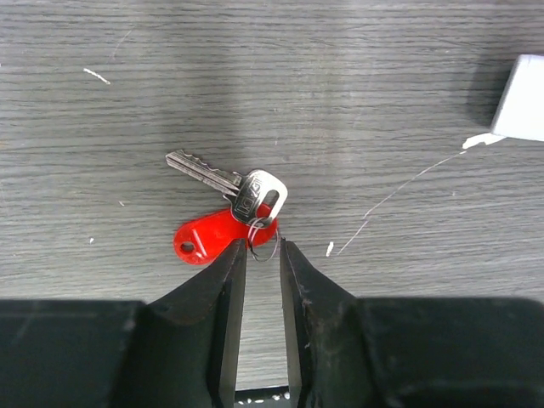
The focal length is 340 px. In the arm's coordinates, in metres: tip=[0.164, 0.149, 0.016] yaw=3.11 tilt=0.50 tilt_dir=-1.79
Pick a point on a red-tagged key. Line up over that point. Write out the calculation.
Red-tagged key: pixel (201, 238)
Spot straight below the gripper: (261, 243)
Error right in the image ~ -0.026 m
Error up in the image ~ 0.005 m
Image right, in the arm's axes = (cos(yaw), sin(yaw)) = (cos(3.11), sin(3.11)) = (-1.000, 0.032)
Image up, in the arm's axes = (-sin(yaw), cos(yaw)) = (-0.032, -1.000)
Move = error right * image right + error up * image up = -0.026 * (-1.000, 0.032) + 0.005 * (-0.032, -1.000) = (0.026, -0.006) m
New position = tip + move = (0.164, 0.149) + (0.026, -0.006) = (0.190, 0.143) m
Length of the move = sqrt(0.026**2 + (-0.006)**2) = 0.027 m
Already lined up (within 0.02 m)? 0.027 >= 0.02, so no
